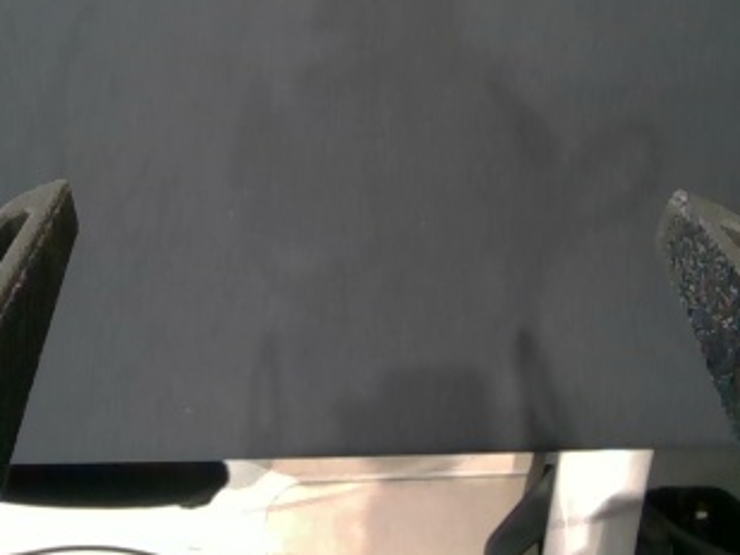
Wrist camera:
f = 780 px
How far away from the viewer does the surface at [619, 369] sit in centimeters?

31.4

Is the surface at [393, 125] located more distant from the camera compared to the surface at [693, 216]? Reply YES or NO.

YES

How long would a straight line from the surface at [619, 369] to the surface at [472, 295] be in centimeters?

6.3

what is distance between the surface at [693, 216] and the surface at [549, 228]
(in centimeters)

20.1

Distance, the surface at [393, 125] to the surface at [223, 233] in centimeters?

8.5

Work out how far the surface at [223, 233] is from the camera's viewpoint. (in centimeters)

32.8

